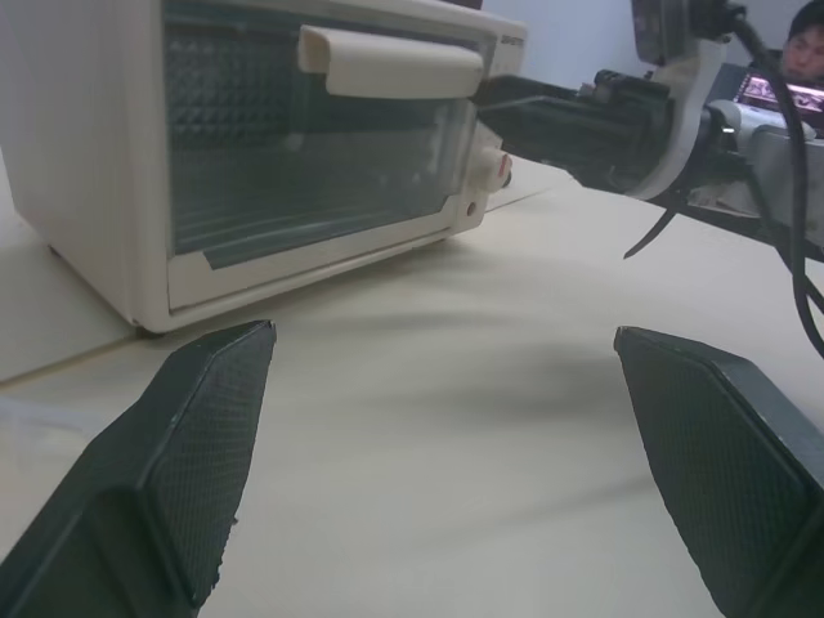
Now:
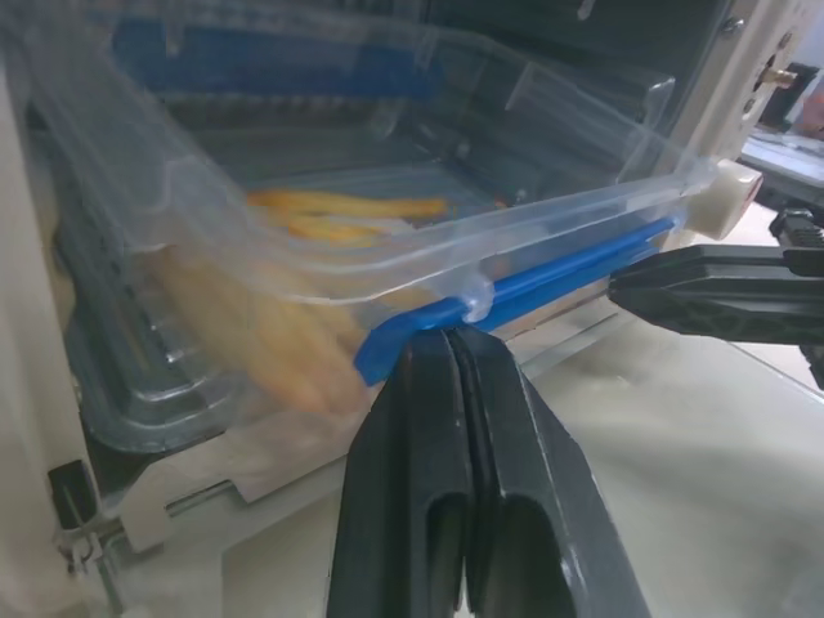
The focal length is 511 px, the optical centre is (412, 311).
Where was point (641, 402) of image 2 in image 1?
[484, 283]
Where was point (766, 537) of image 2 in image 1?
[547, 338]
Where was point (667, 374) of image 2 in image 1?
[505, 269]
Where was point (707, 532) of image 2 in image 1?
[512, 337]
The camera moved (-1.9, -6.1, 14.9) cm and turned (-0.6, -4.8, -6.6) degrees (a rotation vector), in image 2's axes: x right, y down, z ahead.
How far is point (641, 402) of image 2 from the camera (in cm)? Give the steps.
In image 1: (484, 283)
Lens distortion: small
With the camera's turn undone = (484, 283) rotated by (0.6, 4.8, 6.6) degrees = (531, 288)
Disparity in y = 288 − 402 = -114 px
Pixels from centre = 288 − 311 = -23 px
Depth = (focal length × move down − pixels from centre × move ahead) ÷ disparity = (511 × (-6.1) − (-23) × 14.9) ÷ (-114) = (-3117.1 − (-342.7)) ÷ (-114) = -2774.4 ÷ (-114) = 24.3 cm
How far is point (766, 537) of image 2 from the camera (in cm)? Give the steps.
In image 1: (547, 338)
Lens distortion: small
With the camera's turn undone = (547, 338) rotated by (0.6, 4.8, 6.6) degrees = (590, 352)
Disparity in y = 352 − 537 = -185 px
Pixels from centre = 352 − 311 = 41 px
Depth = (focal length × move down − pixels from centre × move ahead) ÷ disparity = (511 × (-6.1) − 41 × 14.9) ÷ (-185) = (-3117.1 − 610.9) ÷ (-185) = -3728 ÷ (-185) = 20.2 cm
